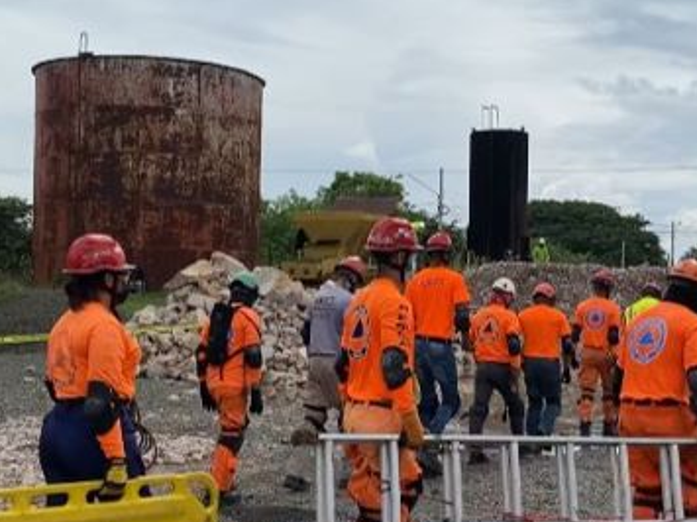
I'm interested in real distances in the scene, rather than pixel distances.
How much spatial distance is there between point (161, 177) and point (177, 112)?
66.1 inches

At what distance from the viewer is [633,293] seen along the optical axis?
33393 millimetres

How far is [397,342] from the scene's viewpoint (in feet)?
18.9

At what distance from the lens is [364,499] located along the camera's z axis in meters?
5.81

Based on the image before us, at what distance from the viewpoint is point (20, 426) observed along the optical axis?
13.2m

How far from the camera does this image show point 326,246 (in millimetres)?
26070

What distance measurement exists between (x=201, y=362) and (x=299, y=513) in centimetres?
134

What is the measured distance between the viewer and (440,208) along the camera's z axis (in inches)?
1631

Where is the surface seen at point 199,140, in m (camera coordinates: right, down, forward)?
(-3.80, -3.07, 30.64)

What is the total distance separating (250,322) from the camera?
884cm

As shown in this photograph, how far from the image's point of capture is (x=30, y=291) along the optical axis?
28.1 metres

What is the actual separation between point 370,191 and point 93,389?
5289 cm

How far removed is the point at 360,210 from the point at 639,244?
40154 mm

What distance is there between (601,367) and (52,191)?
2196 centimetres

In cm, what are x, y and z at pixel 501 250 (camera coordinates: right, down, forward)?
(438, -31, 3451)

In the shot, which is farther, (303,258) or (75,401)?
(303,258)

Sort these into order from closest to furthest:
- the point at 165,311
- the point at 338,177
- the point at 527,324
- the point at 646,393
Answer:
1. the point at 646,393
2. the point at 527,324
3. the point at 165,311
4. the point at 338,177

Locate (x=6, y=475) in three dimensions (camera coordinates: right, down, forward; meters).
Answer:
(-2.87, 1.81, 10.03)

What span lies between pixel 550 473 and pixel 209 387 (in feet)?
10.6

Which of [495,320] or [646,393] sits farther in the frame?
[495,320]

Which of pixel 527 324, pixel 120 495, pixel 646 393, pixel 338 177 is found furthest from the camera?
pixel 338 177

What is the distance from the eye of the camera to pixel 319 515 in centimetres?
540

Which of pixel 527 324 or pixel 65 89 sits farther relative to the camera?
pixel 65 89
